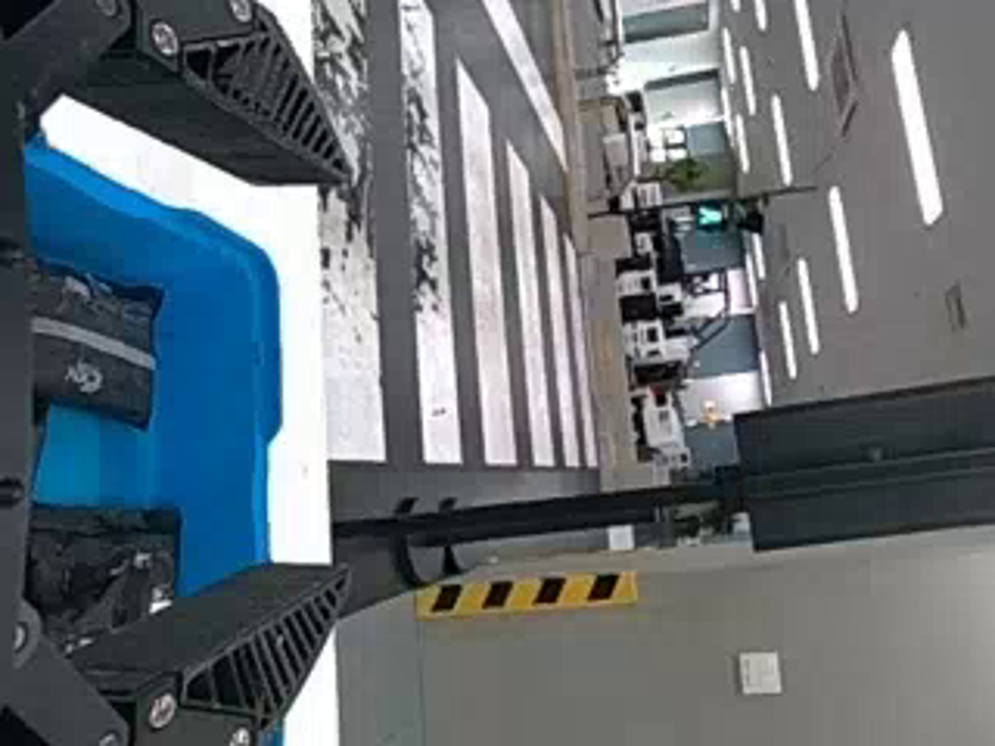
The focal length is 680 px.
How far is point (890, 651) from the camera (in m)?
2.12
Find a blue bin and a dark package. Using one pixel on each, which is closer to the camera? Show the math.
Blue bin: at (188, 464), depth: about 40.7 cm
Dark package: at (91, 315), depth: about 33.9 cm
Comparison: 33.9 < 40.7
Closer: dark package
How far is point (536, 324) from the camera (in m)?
4.75
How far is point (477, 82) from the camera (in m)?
4.04
